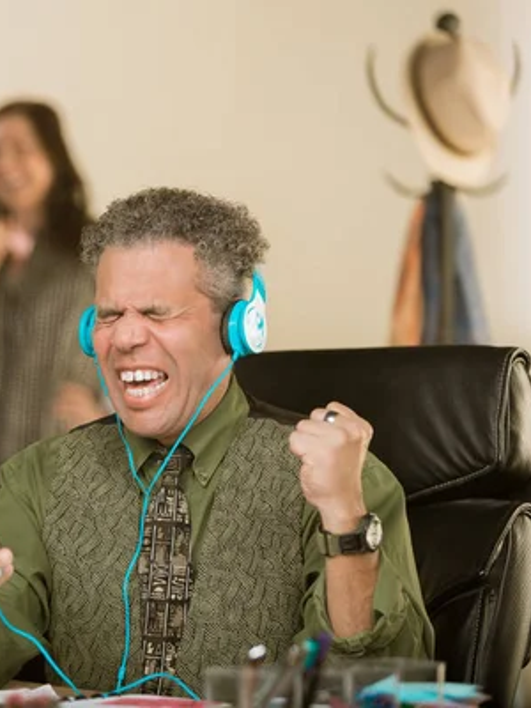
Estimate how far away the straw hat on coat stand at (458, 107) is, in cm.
746.9
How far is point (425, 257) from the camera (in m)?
7.440
